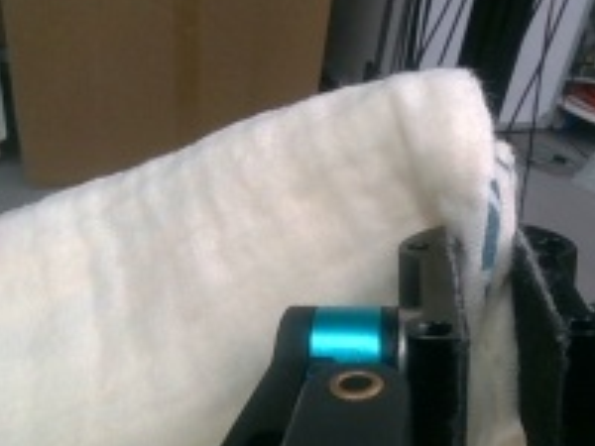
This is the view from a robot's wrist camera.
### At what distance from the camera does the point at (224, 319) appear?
Somewhere near 0.11 m.

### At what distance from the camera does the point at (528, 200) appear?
Somewhere near 2.11 m.

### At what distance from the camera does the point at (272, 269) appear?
Somewhere near 0.11 m.

